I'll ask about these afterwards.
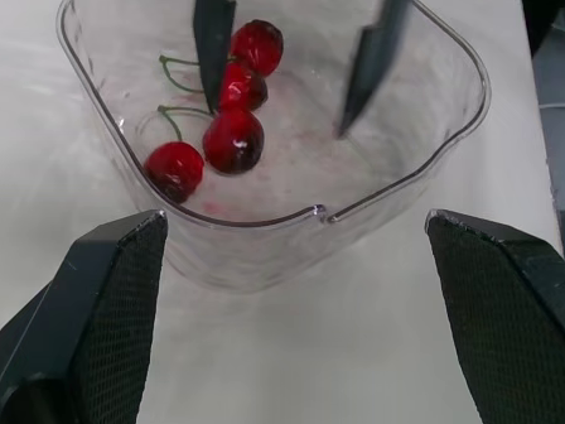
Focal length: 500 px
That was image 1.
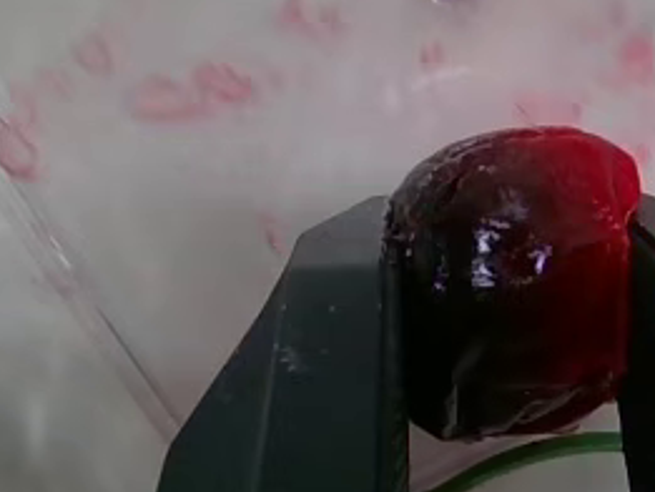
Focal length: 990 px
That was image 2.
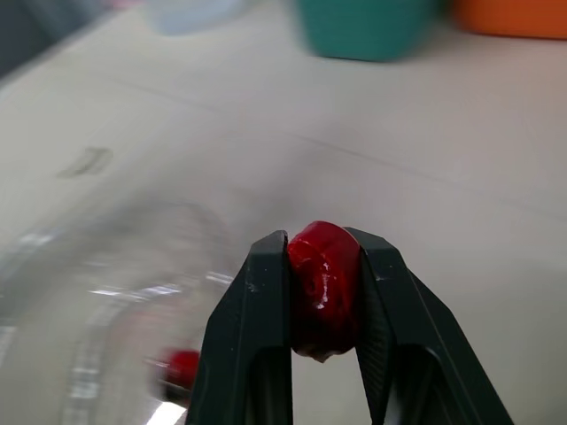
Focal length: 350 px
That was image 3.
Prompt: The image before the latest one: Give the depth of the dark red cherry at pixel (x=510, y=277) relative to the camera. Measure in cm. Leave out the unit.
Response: 8.1

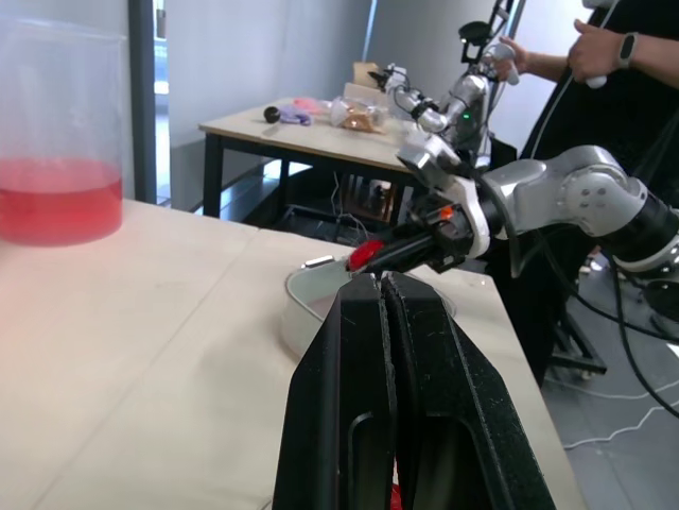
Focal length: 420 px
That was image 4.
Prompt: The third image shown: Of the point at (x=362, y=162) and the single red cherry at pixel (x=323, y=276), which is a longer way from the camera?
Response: point at (x=362, y=162)

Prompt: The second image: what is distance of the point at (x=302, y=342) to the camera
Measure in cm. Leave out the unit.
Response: 7.3

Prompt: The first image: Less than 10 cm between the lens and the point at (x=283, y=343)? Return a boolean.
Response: False

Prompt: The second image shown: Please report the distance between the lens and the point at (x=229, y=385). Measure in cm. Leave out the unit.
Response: 7.1

